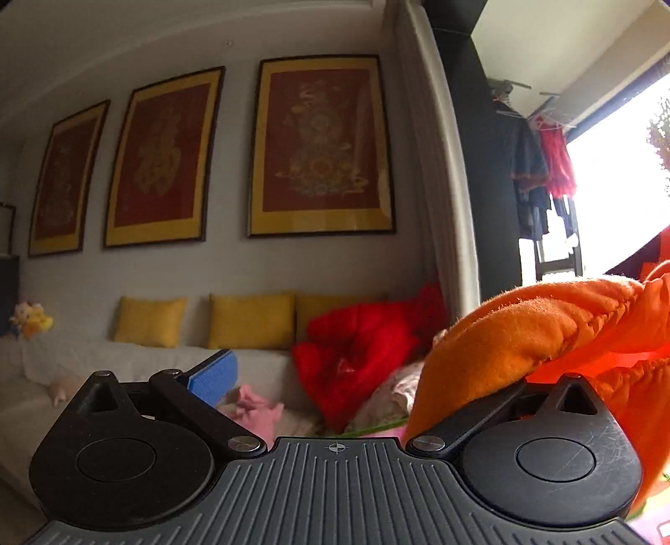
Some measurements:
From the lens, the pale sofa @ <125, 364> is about 1.2 metres away.
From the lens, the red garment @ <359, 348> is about 1.0 metres away.
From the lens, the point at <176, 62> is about 1.4 metres away.
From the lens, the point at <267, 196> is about 1.4 metres away.
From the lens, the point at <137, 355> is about 1.2 metres away.
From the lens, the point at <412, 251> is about 1.4 metres away.
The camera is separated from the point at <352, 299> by 1.4 metres.
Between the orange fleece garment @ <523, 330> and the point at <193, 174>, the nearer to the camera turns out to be the orange fleece garment @ <523, 330>.
